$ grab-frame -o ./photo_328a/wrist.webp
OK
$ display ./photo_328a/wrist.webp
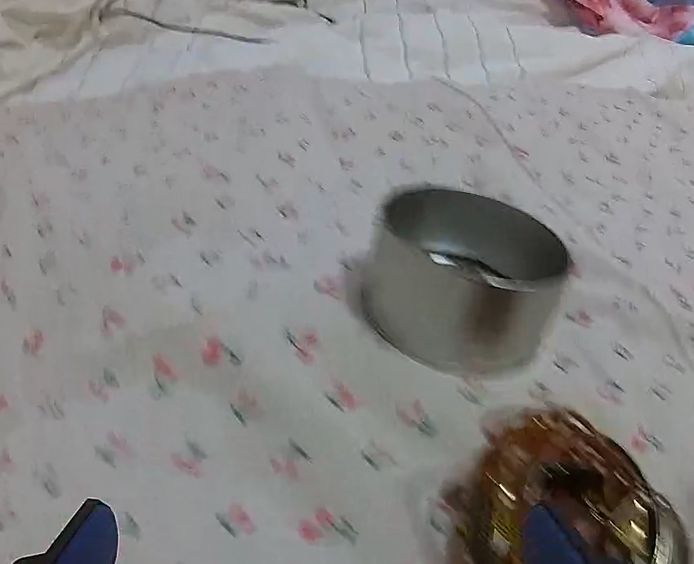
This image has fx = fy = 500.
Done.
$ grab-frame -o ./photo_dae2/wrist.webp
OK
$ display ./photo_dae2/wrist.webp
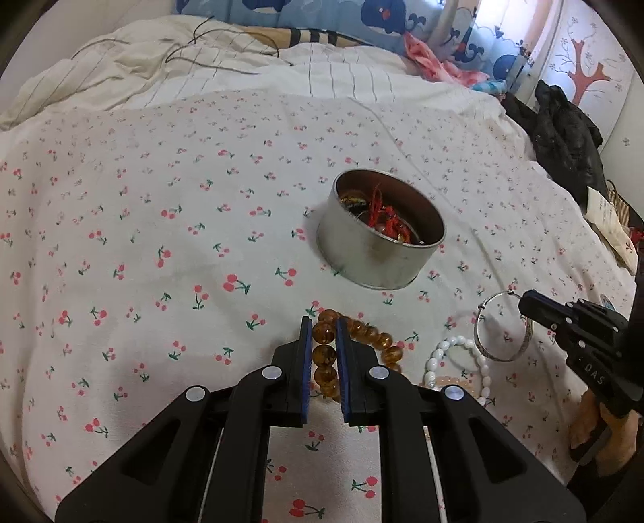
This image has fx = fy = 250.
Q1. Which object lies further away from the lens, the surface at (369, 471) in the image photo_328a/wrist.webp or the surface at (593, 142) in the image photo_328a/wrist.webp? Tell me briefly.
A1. The surface at (593, 142) in the image photo_328a/wrist.webp is further away.

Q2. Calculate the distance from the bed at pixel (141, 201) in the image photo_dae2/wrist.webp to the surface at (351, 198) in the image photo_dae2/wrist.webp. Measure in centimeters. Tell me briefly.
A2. I get 19.3 centimetres.

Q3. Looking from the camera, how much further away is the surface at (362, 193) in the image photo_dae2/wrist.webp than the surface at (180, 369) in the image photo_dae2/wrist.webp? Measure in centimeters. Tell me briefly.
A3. The surface at (362, 193) in the image photo_dae2/wrist.webp is farther by 9.6 centimetres.

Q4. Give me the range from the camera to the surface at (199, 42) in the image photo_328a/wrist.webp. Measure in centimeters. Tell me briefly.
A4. Roughly 59.7 centimetres from the viewpoint.

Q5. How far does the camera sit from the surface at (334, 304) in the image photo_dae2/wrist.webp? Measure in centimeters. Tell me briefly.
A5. 16.6 centimetres, roughly.

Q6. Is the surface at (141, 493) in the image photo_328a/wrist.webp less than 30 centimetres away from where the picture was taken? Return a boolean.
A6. True

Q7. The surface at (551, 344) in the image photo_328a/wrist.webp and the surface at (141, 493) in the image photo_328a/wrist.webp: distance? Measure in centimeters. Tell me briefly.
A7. Straight line: 20.6 centimetres.

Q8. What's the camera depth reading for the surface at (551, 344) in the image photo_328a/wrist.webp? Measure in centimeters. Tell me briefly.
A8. I'd say 24.5 centimetres.

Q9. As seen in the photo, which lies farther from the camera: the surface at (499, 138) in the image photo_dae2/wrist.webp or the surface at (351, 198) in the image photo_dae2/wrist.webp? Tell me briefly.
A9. That would be the surface at (499, 138) in the image photo_dae2/wrist.webp.

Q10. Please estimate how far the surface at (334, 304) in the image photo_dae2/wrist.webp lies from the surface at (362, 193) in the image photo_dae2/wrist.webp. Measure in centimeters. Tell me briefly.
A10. Around 11.1 centimetres.

